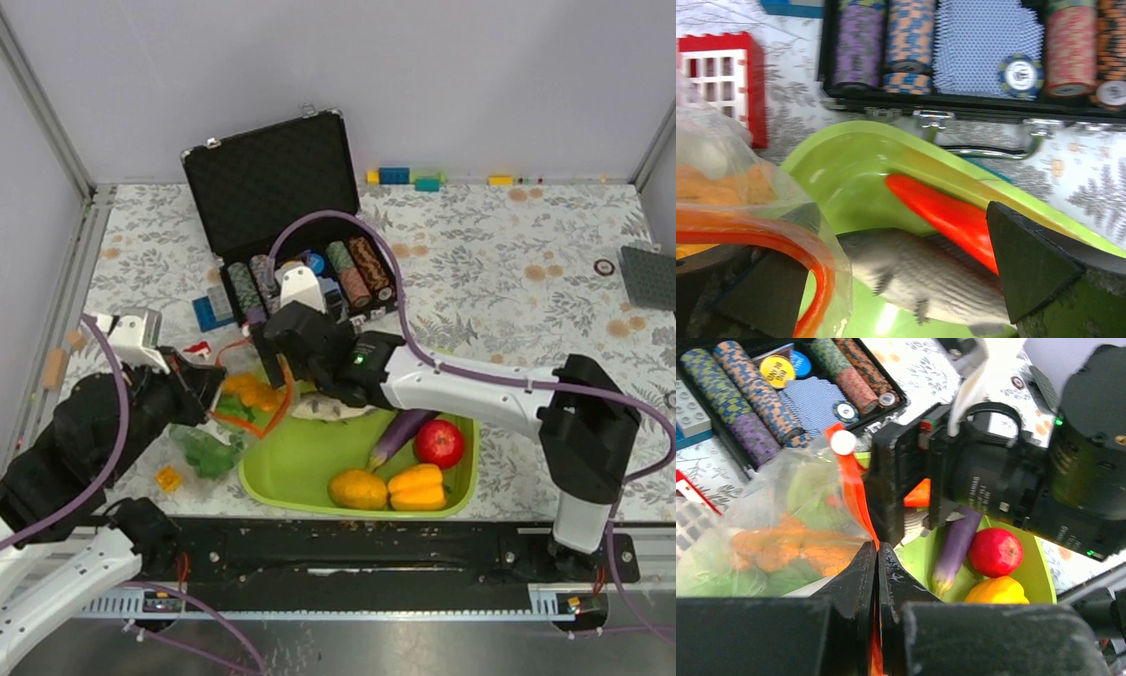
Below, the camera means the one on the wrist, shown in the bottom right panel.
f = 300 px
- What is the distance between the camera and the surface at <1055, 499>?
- 18.0 cm
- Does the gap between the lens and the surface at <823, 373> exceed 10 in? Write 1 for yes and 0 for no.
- 1
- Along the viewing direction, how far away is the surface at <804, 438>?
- 38.8 cm
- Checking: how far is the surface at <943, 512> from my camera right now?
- 23.2 cm
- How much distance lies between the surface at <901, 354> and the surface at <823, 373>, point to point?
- 21.3 cm
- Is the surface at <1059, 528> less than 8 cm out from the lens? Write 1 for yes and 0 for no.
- 0
